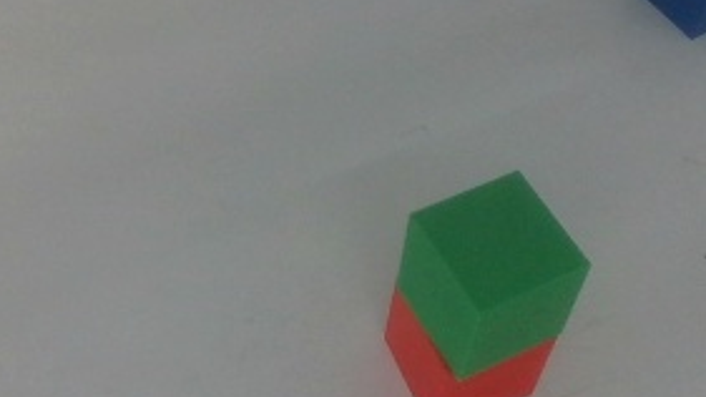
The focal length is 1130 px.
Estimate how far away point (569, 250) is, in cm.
41.1
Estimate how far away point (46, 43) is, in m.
0.607
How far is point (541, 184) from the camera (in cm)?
57.3
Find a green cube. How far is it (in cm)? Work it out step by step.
Location: (493, 265)
Edges: (445, 199), (537, 343)
Size in the image = sqrt((537 - 445)^2 + (343 - 199)^2) = 171 px
Actual size ≈ 6.7 cm
Depth = focal length * actual size / size in the image = 1130 * 6.7 / 171 = 44.3 cm
